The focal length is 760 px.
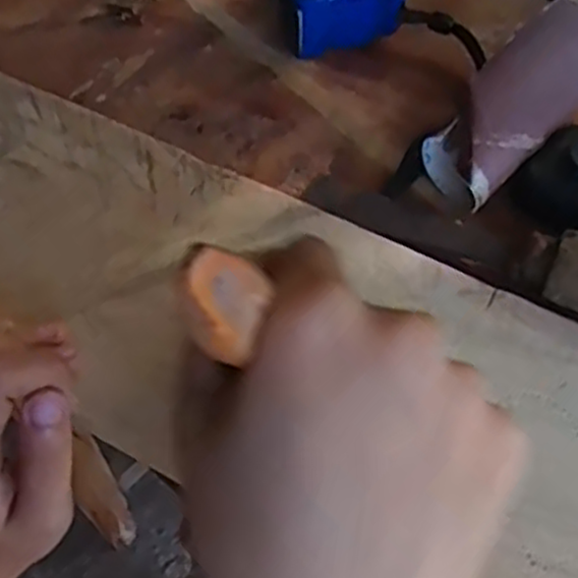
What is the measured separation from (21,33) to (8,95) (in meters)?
0.063

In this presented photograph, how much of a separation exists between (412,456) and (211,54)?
294 millimetres

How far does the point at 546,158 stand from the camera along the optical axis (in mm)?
341

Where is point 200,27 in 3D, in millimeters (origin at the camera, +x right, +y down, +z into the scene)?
(-47, -140, 412)

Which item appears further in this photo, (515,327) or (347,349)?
(515,327)

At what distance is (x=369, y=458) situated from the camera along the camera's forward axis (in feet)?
0.537

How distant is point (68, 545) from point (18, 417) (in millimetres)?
901

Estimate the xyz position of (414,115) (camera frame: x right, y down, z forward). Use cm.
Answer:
(6.3, -8.6, 38.3)

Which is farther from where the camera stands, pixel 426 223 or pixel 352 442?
pixel 426 223

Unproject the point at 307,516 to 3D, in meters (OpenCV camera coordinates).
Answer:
(0.004, 0.048, 0.161)

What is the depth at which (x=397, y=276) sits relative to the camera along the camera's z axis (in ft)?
1.027

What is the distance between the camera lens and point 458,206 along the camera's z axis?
0.350 metres

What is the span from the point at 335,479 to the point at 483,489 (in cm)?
3.8

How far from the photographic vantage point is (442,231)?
13.30 inches

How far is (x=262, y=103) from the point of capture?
1.260 ft

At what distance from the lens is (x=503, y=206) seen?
34.0cm

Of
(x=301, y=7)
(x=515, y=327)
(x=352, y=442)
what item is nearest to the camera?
(x=352, y=442)

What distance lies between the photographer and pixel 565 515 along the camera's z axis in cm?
26.5

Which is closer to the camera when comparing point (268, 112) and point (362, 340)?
point (362, 340)

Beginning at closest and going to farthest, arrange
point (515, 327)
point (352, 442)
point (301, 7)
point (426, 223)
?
point (352, 442)
point (515, 327)
point (426, 223)
point (301, 7)

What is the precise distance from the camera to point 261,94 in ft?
1.268

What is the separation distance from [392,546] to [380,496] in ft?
0.036

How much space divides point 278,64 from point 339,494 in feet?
0.934
